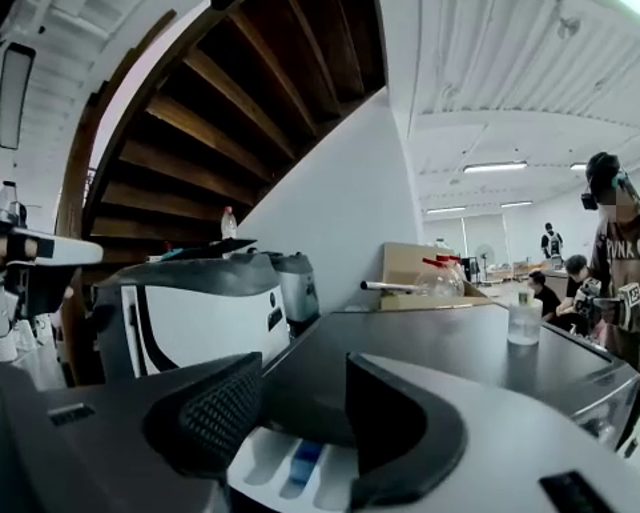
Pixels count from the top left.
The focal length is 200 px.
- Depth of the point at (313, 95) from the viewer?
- Approximately 122.4 centimeters
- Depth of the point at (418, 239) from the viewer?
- Approximately 150.2 centimeters
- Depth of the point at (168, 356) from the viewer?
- Approximately 38.9 centimeters
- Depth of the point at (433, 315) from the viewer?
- Approximately 55.6 centimeters
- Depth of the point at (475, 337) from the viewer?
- Approximately 35.4 centimeters
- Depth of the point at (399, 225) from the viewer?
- Approximately 152.7 centimeters
